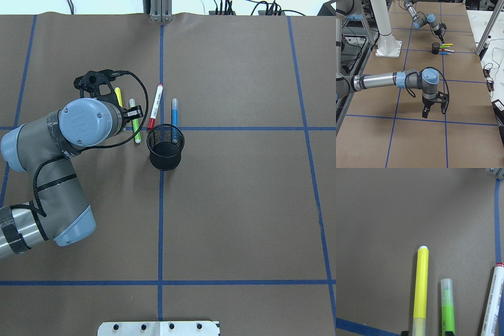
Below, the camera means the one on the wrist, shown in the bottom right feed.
From this vantage point, how far off is the green pen seen at [448, 311]? Give it in centimetres.
Around 20.3cm
In this image, which is closer: the spot at [360, 315] or the spot at [383, 275]?
The spot at [360, 315]
Which of these is closer to the viewer: the spot at [438, 250] or the spot at [361, 306]?
The spot at [361, 306]
distance camera the spot at [351, 247]
Give it in centimetres.
Around 22.5cm
Measure the spot at [350, 223] to the green pen seen at [448, 311], straight line. Give it in centimetres.
Around 18.6cm
Where along the depth axis is the spot at [466, 301], counting from the camera? Give it in centimetres.
Around 22.4cm
depth of the spot at [350, 223]
Give it in centimetres.
Around 24.2cm
Can you estimate how far the spot at [361, 306] is from the spot at [383, 275]? Give it in centimetres.
Around 4.6cm
